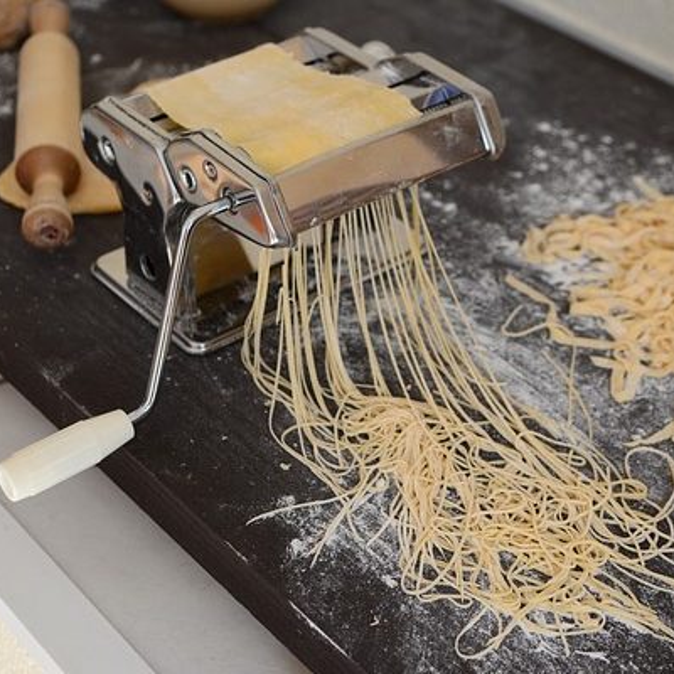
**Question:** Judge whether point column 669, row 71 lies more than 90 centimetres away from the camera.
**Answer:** yes

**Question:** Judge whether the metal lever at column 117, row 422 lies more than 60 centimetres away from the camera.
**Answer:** yes

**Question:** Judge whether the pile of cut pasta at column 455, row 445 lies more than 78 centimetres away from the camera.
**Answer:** yes

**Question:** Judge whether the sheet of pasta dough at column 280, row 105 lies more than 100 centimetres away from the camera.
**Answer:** yes

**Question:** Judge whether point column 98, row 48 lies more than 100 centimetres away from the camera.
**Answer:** yes

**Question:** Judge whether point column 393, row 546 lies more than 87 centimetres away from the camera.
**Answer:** yes

